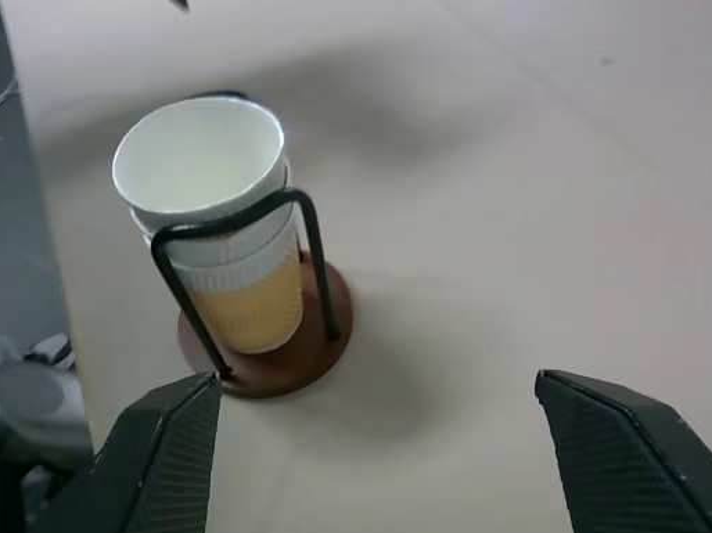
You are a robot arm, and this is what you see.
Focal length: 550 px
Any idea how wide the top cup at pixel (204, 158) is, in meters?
roughly 0.067 meters
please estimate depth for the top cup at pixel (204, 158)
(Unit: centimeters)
The top cup at pixel (204, 158) sits about 22.0 centimeters away.
